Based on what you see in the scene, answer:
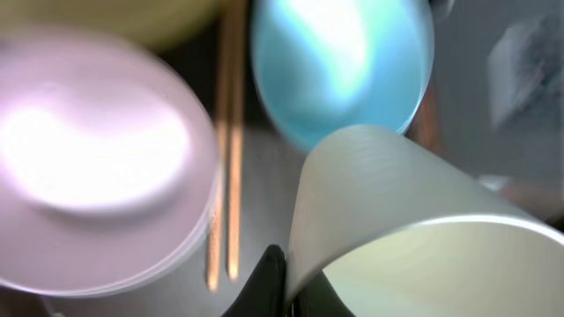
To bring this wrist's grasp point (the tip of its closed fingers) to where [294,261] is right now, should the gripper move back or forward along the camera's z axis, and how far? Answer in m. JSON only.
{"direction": "back", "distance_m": 0.022}

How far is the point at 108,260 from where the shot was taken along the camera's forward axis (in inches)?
6.02

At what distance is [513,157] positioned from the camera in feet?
0.698

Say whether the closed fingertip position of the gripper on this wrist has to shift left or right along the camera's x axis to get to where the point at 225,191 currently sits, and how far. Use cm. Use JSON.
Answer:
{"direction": "left", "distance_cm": 4.0}

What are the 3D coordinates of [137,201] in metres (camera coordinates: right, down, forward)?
(-0.093, 0.027, 0.181)

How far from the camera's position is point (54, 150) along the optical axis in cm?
15.8

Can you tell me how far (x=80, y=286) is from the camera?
0.135m

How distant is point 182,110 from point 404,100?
0.146 m

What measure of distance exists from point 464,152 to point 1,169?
12.58 inches

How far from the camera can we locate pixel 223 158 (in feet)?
0.645

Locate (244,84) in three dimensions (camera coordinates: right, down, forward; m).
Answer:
(-0.027, -0.051, 0.194)

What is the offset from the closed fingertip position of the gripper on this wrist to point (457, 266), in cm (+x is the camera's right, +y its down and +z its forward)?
(6.0, 0.3, 0.0)

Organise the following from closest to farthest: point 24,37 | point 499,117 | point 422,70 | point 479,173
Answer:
point 24,37, point 422,70, point 499,117, point 479,173

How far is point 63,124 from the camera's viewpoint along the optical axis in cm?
15.6

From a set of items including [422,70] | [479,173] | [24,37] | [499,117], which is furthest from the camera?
[479,173]

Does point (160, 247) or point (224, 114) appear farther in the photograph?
point (224, 114)

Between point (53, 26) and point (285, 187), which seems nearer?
point (53, 26)

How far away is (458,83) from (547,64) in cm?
5.8

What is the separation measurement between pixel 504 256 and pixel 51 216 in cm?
21.0

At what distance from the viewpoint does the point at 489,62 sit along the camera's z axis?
20.5cm

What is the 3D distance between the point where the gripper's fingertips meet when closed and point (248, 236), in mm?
122

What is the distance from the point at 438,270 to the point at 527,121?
0.543ft

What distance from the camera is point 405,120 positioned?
0.610 ft

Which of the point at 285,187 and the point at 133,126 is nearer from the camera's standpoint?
the point at 133,126

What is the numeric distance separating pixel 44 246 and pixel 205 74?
12.9 centimetres

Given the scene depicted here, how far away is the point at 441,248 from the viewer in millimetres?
102

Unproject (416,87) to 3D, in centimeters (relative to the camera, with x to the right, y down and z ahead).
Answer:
(8.8, -4.7, 18.9)
